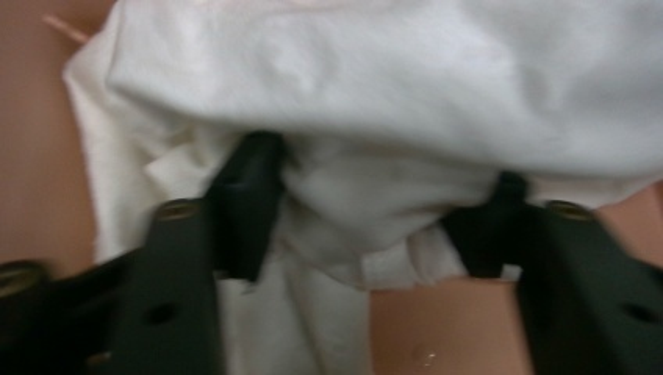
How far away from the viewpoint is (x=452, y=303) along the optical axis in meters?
0.11

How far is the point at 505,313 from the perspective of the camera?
110 millimetres

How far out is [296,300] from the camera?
0.332 ft

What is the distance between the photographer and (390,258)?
96mm

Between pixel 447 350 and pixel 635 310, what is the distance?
6.5cm

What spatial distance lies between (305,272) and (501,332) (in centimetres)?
6.7

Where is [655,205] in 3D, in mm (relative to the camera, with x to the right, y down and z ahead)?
(97, 5, 100)

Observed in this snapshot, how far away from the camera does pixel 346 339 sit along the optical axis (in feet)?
0.33

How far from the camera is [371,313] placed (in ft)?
0.34

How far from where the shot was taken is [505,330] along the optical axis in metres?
0.11

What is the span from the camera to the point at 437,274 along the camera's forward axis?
100 mm

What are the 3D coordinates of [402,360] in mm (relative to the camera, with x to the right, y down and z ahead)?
(23, 56, 111)

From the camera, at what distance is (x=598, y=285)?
0.06 m

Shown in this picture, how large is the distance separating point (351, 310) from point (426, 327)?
0.096 feet

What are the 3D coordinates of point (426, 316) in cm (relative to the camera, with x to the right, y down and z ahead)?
(3.1, 4.2, 11.1)
